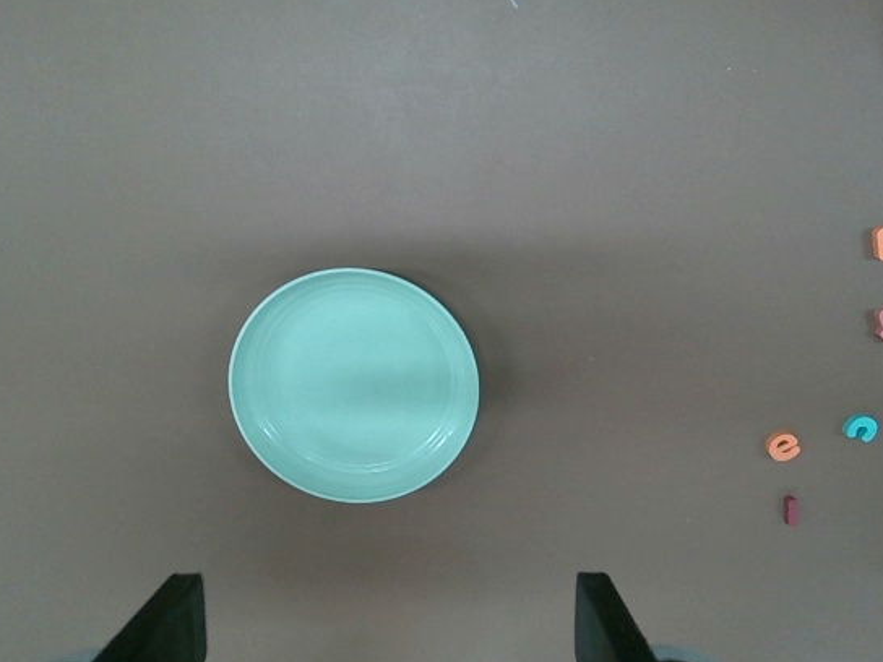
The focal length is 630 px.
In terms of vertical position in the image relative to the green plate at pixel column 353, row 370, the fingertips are further down.
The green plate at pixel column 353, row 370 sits 13.9 inches from the gripper's fingertips.
